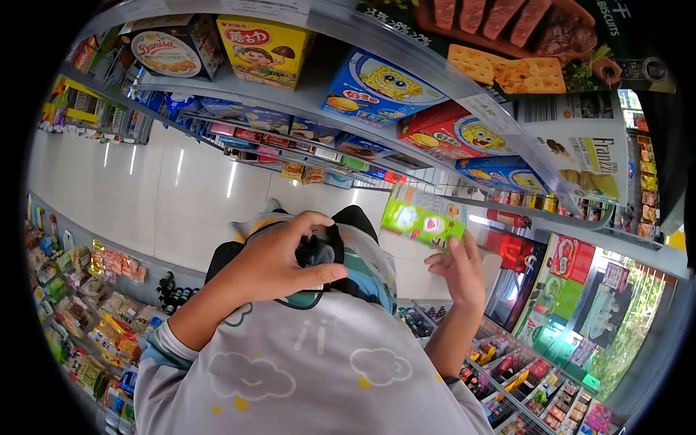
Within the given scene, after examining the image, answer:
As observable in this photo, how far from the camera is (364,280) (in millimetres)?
350

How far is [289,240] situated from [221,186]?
7.939ft

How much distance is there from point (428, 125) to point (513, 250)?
2.212 m

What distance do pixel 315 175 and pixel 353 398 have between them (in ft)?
3.515

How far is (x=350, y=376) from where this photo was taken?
19.0 cm

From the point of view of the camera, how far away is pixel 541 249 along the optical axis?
1.675 meters

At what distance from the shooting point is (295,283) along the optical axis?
0.228 m

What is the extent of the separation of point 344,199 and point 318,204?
22.9cm

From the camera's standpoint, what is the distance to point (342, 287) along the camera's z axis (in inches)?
12.08

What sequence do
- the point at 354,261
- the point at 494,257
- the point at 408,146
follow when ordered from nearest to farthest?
the point at 408,146, the point at 354,261, the point at 494,257

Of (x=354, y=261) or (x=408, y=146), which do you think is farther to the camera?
(x=354, y=261)

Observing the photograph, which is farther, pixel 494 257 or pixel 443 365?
pixel 494 257

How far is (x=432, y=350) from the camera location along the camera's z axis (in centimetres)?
35.1

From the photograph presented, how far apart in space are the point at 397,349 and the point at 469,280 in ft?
0.553

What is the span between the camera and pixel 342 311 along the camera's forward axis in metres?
0.262

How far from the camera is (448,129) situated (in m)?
0.226

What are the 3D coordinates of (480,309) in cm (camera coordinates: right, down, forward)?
(20.5, 16.3, 33.1)

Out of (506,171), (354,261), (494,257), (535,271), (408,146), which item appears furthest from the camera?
(535,271)

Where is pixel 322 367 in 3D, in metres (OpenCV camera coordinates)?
(-0.045, 0.158, 0.195)

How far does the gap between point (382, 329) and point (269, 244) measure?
0.170 metres

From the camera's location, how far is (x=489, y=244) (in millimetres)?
2135

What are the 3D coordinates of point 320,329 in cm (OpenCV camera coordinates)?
(-5.3, 13.3, 23.8)

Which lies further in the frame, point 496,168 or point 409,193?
point 409,193
